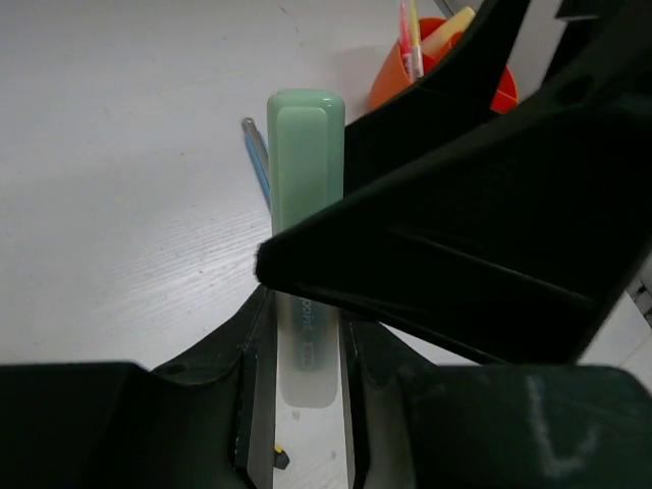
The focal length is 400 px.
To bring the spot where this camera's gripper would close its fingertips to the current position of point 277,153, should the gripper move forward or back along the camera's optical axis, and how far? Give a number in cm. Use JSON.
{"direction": "back", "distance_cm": 3.4}

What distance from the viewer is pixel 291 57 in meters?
0.468

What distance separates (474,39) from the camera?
14.9 cm

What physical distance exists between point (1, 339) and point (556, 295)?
0.350m

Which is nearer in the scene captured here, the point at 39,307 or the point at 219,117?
the point at 39,307

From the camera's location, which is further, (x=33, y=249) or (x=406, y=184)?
(x=33, y=249)

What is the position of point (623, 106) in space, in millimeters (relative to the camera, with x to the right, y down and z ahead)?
(53, -26, 71)

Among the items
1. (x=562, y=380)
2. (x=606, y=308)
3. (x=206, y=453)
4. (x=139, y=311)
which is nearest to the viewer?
(x=562, y=380)

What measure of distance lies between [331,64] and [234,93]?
136 mm

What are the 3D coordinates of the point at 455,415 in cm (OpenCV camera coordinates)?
(1.0, 1.3, 3.2)

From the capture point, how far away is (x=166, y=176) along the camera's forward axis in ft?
1.202

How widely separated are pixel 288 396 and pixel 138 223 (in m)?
0.256

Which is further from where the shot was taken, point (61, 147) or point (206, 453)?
point (61, 147)

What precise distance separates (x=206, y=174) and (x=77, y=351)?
0.185 m

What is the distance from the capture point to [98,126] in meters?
0.360

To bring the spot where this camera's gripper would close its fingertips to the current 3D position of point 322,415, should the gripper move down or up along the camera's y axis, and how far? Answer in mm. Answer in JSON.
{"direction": "down", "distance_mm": 125}

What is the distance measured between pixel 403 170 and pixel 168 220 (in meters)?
0.306

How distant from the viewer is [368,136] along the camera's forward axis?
165mm

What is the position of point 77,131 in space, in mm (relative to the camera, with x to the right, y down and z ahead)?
(-224, -106, 352)

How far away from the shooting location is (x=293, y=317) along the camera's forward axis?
137mm

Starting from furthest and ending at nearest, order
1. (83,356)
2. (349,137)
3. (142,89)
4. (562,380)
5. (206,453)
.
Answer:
(142,89) → (83,356) → (349,137) → (206,453) → (562,380)

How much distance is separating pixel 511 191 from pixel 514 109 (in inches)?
0.68

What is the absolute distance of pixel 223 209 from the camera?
0.375m

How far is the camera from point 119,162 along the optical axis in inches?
14.02

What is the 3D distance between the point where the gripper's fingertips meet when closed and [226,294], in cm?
21.7

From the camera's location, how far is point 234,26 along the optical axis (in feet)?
1.489

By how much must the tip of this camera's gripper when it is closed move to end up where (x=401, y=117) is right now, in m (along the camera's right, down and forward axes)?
(0.035, -0.070, 0.012)
